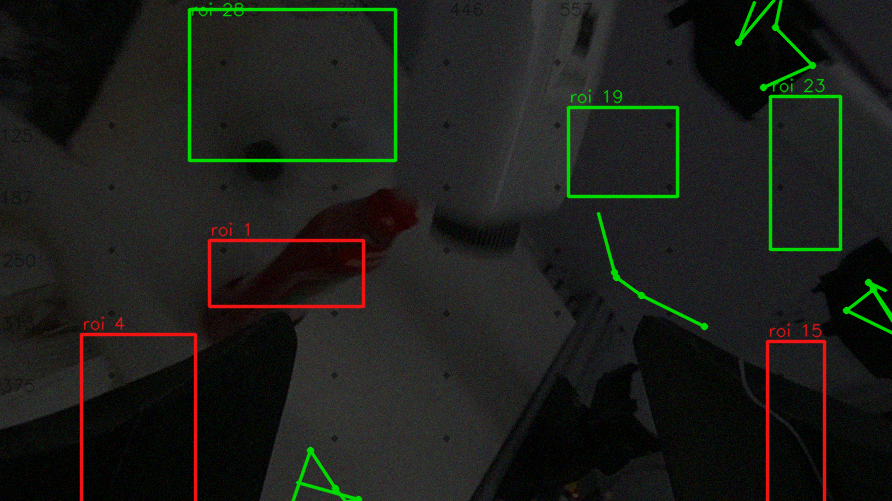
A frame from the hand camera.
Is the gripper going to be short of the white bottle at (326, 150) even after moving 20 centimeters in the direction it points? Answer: yes
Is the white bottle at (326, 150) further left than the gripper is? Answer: yes
